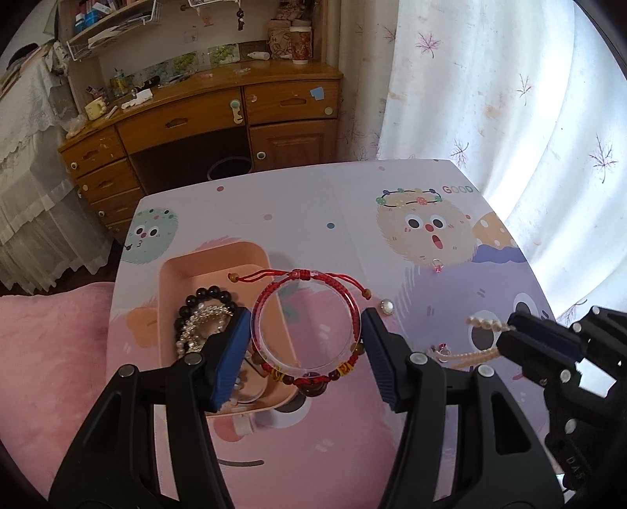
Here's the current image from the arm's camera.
- distance from the pearl stud @ (387, 306) to the wooden desk @ (220, 118) (m): 0.80
- the cartoon-print table @ (314, 204) distance from pixel (157, 182) (m): 0.95
- true distance the pink tray @ (176, 270) to pixel (348, 208) (m): 0.26
- 3D distance between pixel (145, 218) and pixel (153, 236) (m): 0.06
- pixel (348, 208) observed depth (m): 0.36
